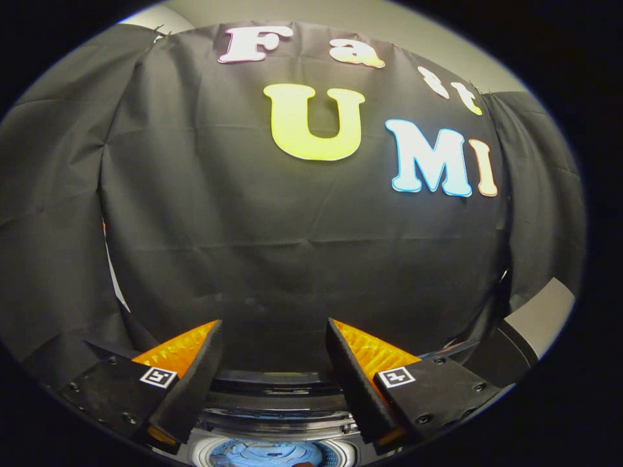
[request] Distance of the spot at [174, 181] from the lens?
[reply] 456mm
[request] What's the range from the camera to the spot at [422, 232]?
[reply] 688mm
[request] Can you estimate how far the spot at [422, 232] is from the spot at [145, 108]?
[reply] 1005mm
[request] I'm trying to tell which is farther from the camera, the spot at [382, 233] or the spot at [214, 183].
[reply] The spot at [382, 233]
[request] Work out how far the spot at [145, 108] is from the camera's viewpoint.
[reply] 357mm
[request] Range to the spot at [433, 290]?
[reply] 743mm
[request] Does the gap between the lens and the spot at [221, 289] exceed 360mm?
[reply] Yes
